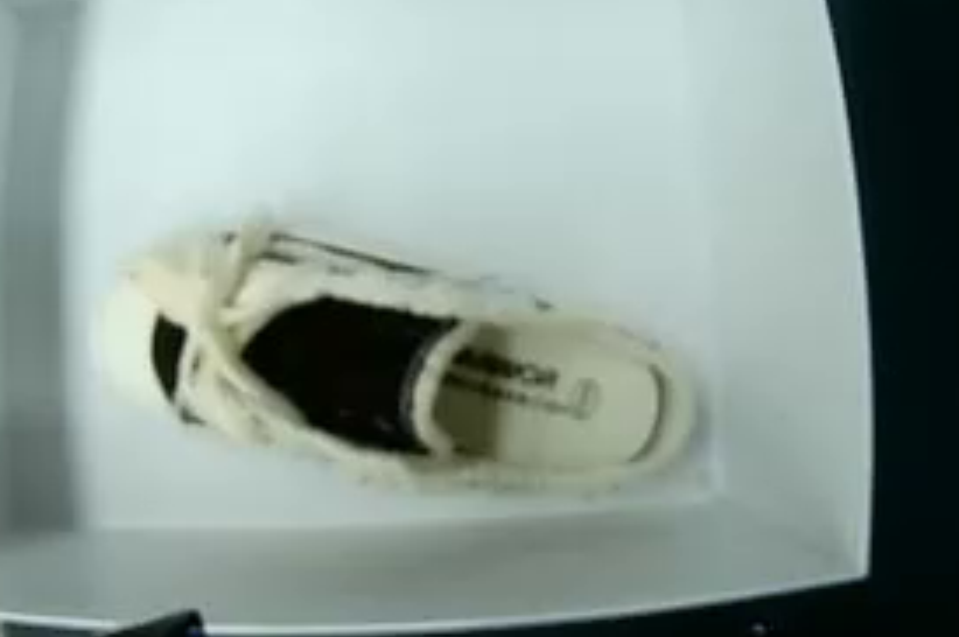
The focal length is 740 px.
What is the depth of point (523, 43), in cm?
34.0
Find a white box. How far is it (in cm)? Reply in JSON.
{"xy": [456, 15], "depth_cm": 33.9}
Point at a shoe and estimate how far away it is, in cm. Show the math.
Position in the image: (407, 376)
Edges: (369, 476), (422, 269)
Size in the image = sqrt((422 - 369)^2 + (476 - 269)^2) = 214 px
Real size: about 8.1 cm
Distance = focal length * real size / size in the image = 740 * 8.1 / 214 = 28.0 cm
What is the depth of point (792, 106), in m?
0.238
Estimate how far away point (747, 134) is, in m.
0.284
